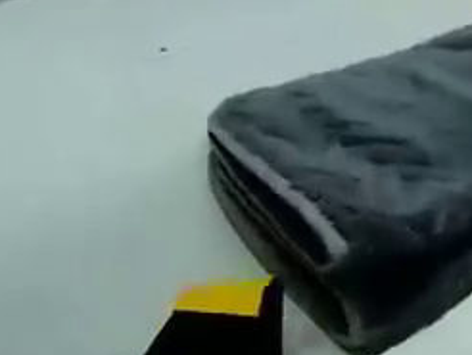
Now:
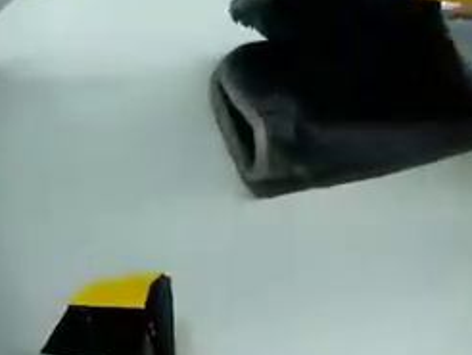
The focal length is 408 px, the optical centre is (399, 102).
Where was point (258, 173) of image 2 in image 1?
moved
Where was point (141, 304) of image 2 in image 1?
on the gripper
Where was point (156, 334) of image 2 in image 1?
on the gripper
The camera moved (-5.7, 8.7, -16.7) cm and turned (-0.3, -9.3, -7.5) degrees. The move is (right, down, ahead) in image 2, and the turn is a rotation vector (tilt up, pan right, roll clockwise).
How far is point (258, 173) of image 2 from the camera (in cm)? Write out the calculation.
Match in image 1: it moved, so can't triangulate
Depth ~ 17.8 cm
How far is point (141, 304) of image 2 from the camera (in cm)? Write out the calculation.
Match in image 1: it moves with the camera, so can't triangulate
Depth ~ 7.8 cm
